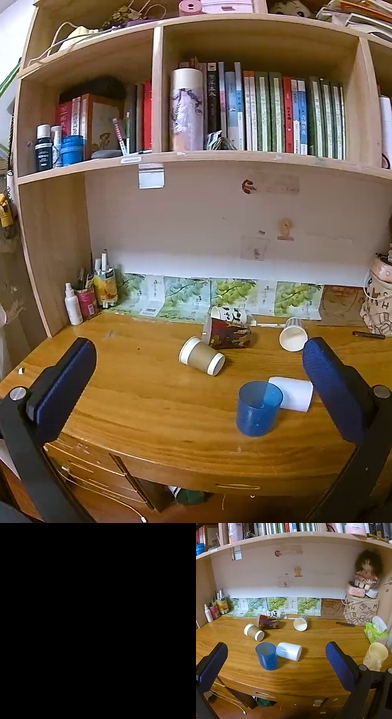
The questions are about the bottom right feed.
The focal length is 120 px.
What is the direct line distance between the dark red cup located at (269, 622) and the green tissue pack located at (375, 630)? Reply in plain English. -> Best guess: 534 millimetres.
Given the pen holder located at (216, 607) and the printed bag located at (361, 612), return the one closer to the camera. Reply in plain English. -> The printed bag sits closer.
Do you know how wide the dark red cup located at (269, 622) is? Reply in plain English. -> Around 66 millimetres, I'd say.
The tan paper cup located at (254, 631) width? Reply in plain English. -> Somewhere near 56 millimetres.
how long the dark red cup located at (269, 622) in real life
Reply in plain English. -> That's around 107 millimetres.
